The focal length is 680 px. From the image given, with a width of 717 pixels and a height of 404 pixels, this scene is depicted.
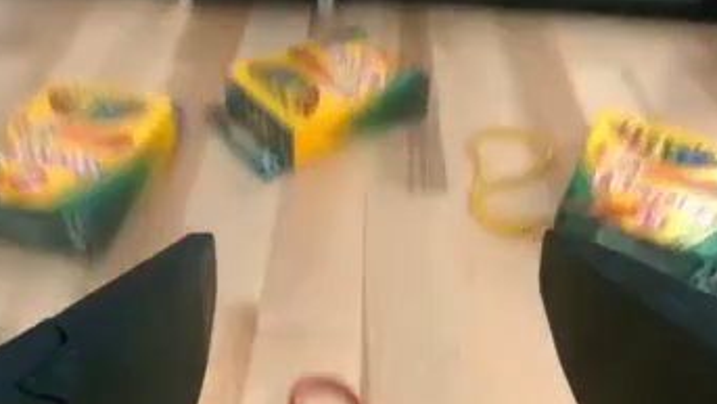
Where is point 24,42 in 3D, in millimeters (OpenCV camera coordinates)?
(-228, -108, 440)

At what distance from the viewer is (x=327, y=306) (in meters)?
0.294

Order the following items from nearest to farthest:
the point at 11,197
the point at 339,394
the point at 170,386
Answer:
the point at 170,386 → the point at 339,394 → the point at 11,197

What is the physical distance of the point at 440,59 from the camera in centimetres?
45.6

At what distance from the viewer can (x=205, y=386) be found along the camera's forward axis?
0.262 m

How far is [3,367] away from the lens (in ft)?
0.206

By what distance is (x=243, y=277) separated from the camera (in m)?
0.304

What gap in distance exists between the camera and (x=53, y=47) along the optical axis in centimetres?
43.8

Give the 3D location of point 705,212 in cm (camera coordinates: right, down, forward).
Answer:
(15.5, 0.4, 31.1)

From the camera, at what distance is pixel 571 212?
1.009 feet

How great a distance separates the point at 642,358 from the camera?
0.083 meters

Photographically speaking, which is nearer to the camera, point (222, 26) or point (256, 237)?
point (256, 237)

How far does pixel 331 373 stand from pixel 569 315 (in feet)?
0.601

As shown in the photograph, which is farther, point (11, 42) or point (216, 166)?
point (11, 42)

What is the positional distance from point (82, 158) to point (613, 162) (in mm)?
255

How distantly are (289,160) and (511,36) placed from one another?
0.218 m

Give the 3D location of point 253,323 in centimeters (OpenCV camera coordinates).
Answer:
(-4.4, 5.0, 28.6)

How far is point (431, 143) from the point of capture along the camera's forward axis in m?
0.384

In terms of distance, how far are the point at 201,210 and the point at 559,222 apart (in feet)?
0.555

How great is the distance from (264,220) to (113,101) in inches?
4.18

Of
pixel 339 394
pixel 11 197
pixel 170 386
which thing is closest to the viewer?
pixel 170 386

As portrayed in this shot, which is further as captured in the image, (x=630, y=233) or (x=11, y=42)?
(x=11, y=42)

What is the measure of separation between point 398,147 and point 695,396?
311mm
